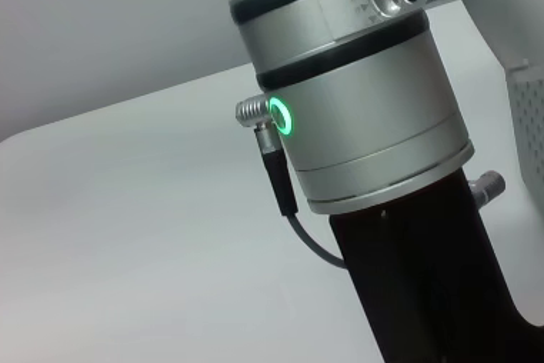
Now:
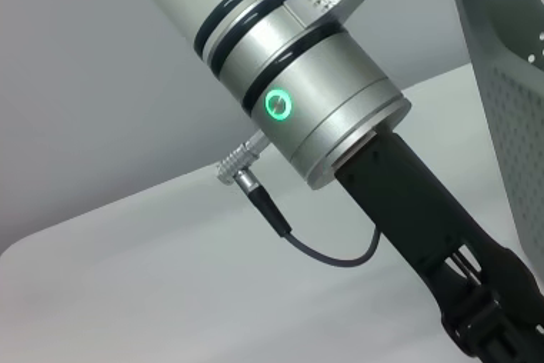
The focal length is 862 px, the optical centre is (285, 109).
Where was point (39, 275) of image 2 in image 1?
[31, 172]
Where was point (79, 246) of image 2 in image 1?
[73, 147]
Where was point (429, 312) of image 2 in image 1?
hidden
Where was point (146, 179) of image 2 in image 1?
[144, 86]
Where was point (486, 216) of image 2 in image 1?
[487, 146]
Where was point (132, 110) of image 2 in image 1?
[134, 15]
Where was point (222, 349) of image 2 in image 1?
[211, 257]
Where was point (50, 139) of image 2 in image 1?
[50, 37]
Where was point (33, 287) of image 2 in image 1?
[25, 184]
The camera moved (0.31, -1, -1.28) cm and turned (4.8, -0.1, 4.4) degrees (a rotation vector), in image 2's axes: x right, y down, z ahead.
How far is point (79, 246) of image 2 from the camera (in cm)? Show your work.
Match in image 1: (73, 147)
Lens distortion: small
Corrected for the turn = (73, 147) rotated by (-4.8, 0.1, -4.4) degrees = (79, 236)
Shift in y = 236 - 246 = -10 px
Pixels from centre = 236 - 109 = 127 px
Depth = (focal length * move down - pixels from centre * move ahead) / shift = (862 * (-1) - 127 * (-1.28)) / (-10) = (-862 - (-162.56)) / (-10) = -699.44 / (-10) = 69.9 cm
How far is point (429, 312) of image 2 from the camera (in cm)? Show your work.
Match in image 1: hidden, so can't triangulate
Depth: about 49.7 cm
